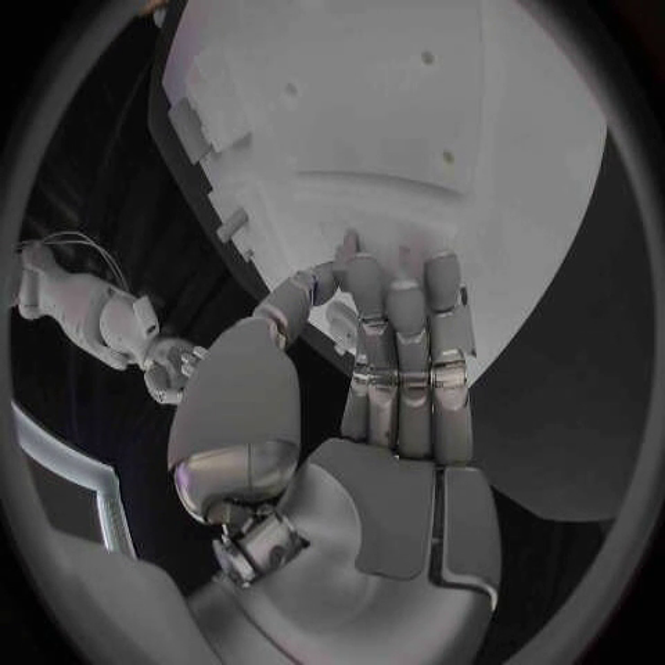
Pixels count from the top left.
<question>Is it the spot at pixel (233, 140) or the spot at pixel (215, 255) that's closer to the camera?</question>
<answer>the spot at pixel (233, 140)</answer>
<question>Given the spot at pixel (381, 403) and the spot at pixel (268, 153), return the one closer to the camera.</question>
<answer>the spot at pixel (381, 403)</answer>
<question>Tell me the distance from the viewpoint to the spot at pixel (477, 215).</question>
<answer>2.6 inches</answer>
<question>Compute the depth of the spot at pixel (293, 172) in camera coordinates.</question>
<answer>4.5 inches</answer>
